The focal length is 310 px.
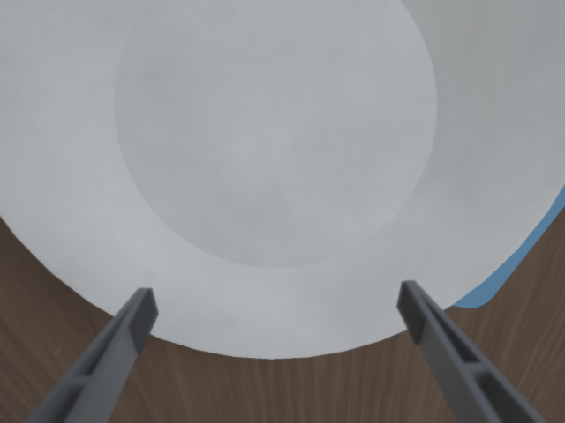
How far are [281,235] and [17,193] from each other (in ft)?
0.426

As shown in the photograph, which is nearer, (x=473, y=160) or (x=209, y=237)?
(x=473, y=160)

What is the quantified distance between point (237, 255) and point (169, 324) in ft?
0.193

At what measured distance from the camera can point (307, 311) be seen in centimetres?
19.2

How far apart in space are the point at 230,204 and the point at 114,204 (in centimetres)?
6.0

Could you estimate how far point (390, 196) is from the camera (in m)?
0.166

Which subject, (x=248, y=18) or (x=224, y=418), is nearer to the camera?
(x=248, y=18)

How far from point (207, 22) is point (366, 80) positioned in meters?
0.073

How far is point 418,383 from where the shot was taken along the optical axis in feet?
0.825

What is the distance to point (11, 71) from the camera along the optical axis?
0.123 meters

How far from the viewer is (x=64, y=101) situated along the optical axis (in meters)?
0.135

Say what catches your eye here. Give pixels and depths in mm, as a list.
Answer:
- plate (278,156): 154 mm

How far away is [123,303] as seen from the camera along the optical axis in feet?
0.574

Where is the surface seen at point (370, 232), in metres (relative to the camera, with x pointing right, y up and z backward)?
(0.051, -0.012, -0.176)

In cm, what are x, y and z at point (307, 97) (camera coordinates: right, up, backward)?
(1.2, 5.3, -14.1)

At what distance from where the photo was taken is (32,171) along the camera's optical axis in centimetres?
14.2

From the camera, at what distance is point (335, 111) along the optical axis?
0.144 metres
